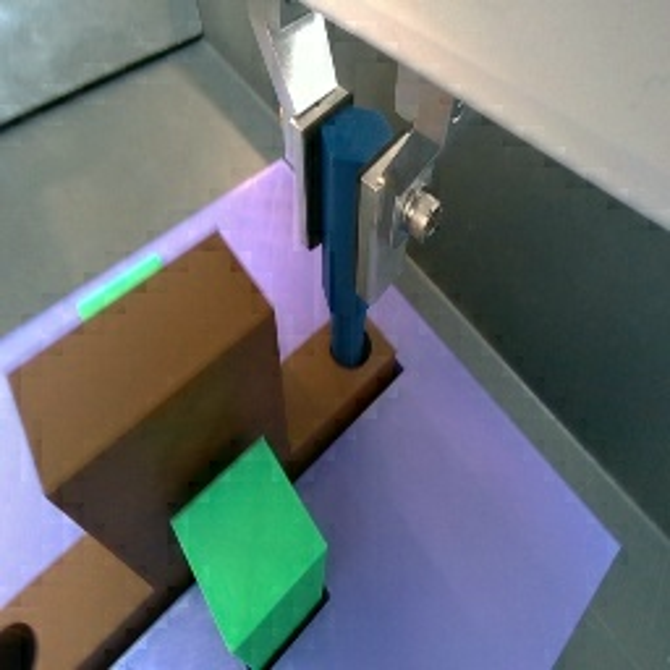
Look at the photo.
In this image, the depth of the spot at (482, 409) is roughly 0.185 meters.
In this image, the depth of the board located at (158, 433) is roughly 0.098 meters.
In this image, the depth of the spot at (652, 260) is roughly 0.191 meters.
